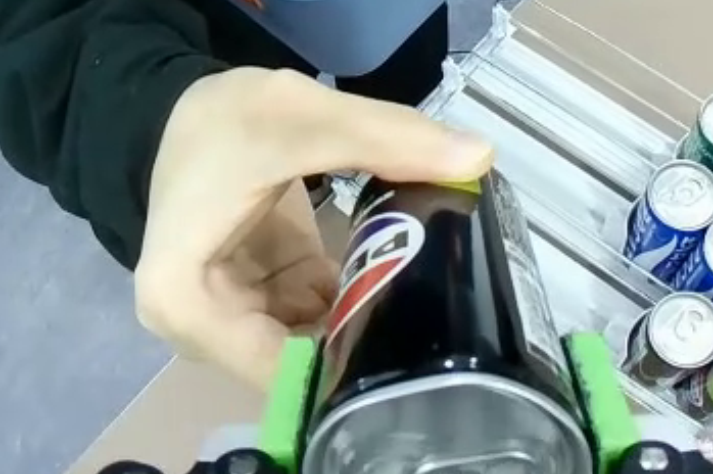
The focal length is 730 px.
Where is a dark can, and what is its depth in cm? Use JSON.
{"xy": [448, 454], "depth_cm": 11.5}
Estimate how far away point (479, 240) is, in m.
0.153
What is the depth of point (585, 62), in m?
0.693
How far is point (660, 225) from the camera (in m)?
0.485
